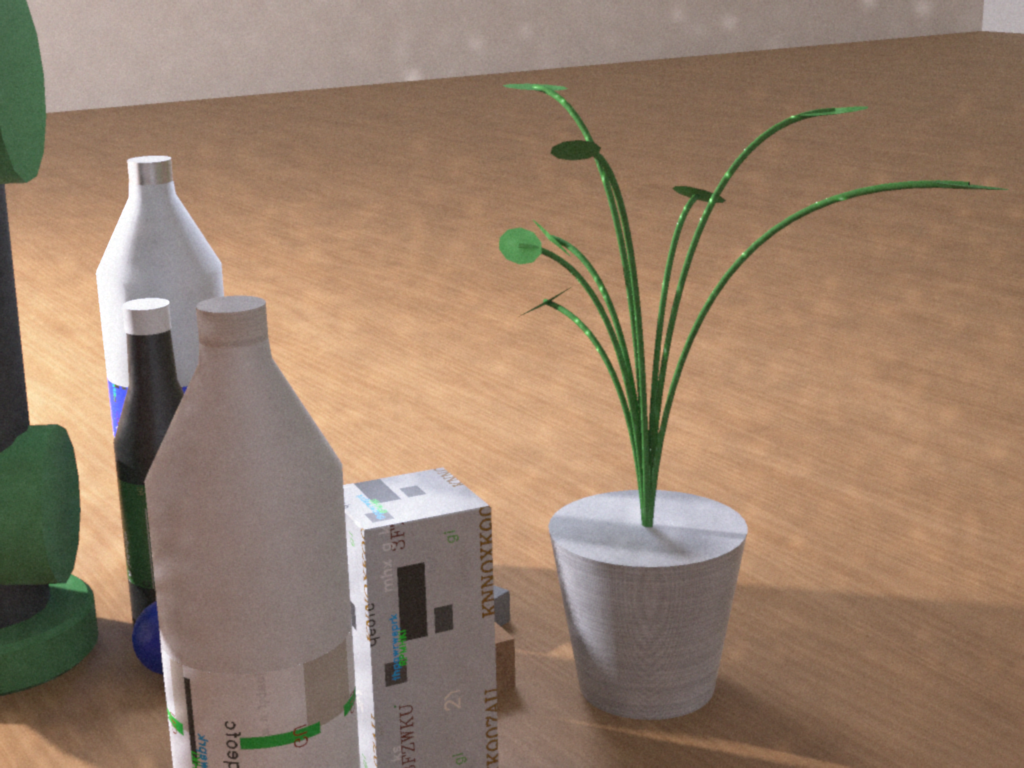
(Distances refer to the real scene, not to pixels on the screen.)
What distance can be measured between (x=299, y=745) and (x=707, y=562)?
294 mm

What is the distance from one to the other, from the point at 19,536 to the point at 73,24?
327.7 centimetres

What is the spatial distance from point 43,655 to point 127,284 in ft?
0.846

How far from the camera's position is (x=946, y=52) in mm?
4997

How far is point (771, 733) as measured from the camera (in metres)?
0.899

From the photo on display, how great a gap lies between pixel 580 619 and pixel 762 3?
4589 mm

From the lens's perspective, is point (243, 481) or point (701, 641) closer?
point (243, 481)

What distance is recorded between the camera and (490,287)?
199.1 centimetres

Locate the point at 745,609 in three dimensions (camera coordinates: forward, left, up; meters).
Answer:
(1.059, -0.164, -0.159)

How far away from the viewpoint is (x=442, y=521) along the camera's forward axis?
746 millimetres

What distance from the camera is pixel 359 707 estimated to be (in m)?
0.781

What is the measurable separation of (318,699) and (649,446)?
309mm

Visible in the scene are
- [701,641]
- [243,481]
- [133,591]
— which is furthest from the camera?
[133,591]

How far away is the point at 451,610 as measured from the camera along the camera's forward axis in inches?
29.98

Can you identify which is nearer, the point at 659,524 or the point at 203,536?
the point at 203,536

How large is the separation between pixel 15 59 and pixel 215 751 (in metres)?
0.382

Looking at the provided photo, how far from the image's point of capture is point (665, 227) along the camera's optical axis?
234.2cm

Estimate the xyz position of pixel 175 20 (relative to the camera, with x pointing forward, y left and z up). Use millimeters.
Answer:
(4081, 912, 985)

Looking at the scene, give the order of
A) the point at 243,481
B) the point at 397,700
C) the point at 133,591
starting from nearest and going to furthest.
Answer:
the point at 243,481 < the point at 397,700 < the point at 133,591

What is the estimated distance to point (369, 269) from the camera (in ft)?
6.918

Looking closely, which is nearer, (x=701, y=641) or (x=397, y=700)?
(x=397, y=700)

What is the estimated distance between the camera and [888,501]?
1.245 meters

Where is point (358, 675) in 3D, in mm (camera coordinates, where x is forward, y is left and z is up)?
(774, 79, -150)
